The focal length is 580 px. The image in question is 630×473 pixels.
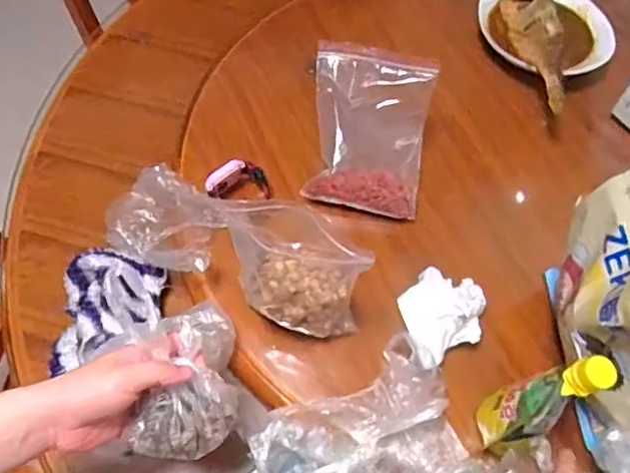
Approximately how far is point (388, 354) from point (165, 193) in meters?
0.301

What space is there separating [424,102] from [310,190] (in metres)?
0.165

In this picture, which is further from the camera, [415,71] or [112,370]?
[415,71]

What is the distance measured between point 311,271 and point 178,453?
0.683ft

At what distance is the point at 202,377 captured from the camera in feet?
1.473

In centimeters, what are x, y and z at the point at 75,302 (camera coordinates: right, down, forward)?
(-25.6, 7.0, 62.2)

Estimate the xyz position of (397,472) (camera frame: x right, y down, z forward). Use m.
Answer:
(0.077, 0.220, 0.544)

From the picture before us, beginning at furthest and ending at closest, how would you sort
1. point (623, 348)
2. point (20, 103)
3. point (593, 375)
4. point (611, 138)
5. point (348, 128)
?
1. point (20, 103)
2. point (611, 138)
3. point (348, 128)
4. point (623, 348)
5. point (593, 375)

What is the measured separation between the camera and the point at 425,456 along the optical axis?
21.39 inches

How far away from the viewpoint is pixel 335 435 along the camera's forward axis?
1.804 feet

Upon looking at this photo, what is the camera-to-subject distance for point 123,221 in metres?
0.642

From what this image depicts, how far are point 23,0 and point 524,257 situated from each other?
98.1 centimetres

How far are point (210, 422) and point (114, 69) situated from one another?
0.608 m

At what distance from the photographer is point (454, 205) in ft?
2.424

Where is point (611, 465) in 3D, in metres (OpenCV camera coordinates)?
(0.255, 0.197, 0.501)

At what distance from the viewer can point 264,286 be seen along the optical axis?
0.557 meters

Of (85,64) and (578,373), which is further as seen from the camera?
(85,64)

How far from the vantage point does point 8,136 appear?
1.252 metres

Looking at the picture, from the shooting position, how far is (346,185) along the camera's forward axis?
25.94 inches

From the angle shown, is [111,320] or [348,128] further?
[348,128]

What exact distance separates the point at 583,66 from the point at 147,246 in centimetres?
60.5

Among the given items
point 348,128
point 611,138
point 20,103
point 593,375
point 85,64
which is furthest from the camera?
point 20,103

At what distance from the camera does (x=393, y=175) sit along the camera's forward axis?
676 millimetres
